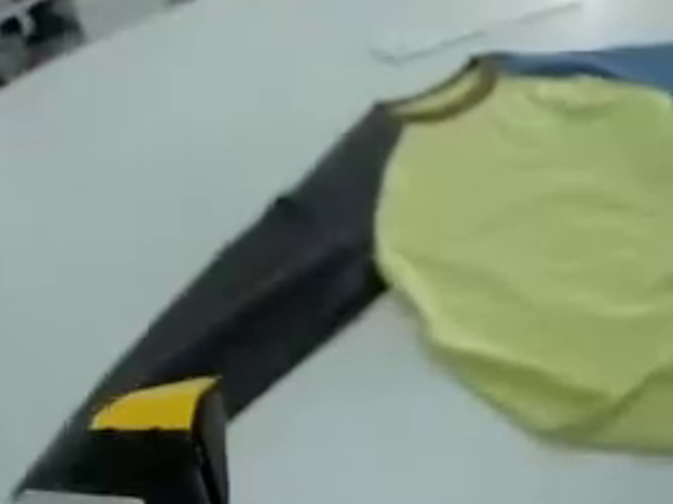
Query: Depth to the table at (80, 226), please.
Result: 20.2 in.
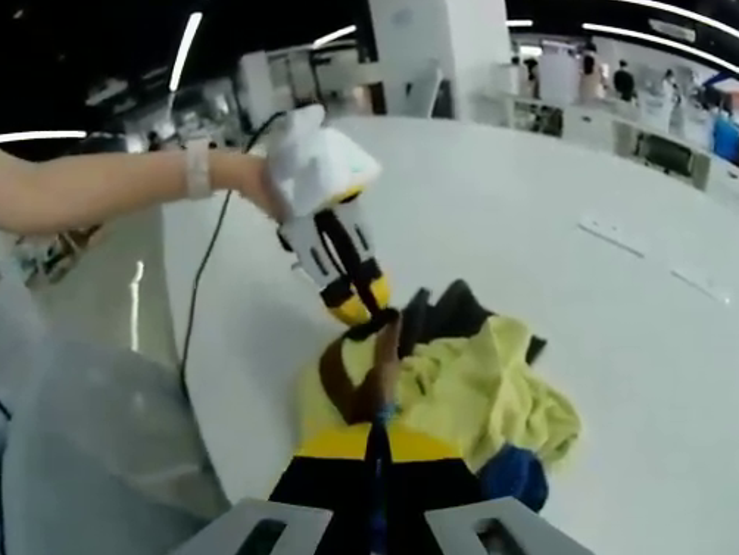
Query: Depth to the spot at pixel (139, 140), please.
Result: 178.5 in.
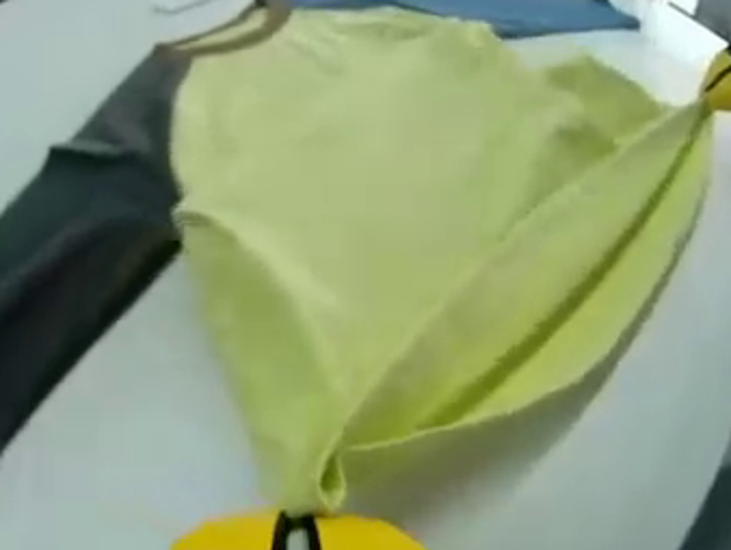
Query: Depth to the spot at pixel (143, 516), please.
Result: 5.3 in.
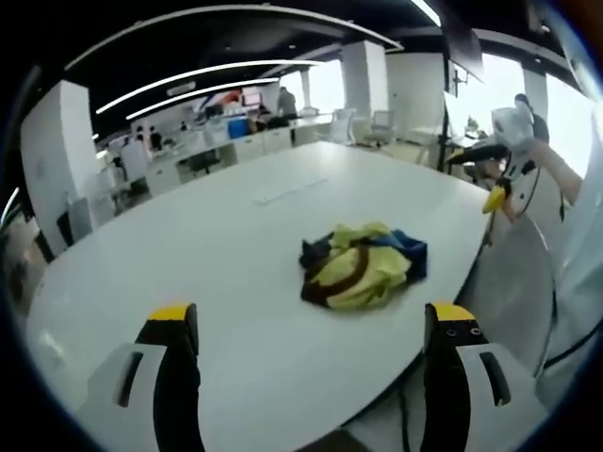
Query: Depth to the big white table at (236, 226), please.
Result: 21.2 in.
